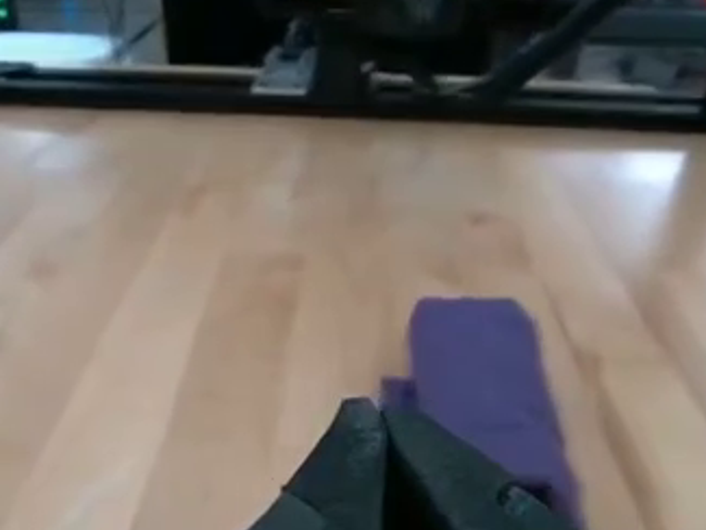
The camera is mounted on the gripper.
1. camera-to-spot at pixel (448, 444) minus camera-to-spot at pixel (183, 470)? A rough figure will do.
-19cm.
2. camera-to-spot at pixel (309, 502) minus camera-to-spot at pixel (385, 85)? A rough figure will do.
-65cm.
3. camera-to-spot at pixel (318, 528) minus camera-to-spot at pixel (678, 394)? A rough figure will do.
-27cm.
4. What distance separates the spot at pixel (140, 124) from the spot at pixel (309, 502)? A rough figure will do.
66cm.
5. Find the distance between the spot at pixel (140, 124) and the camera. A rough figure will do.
67cm.
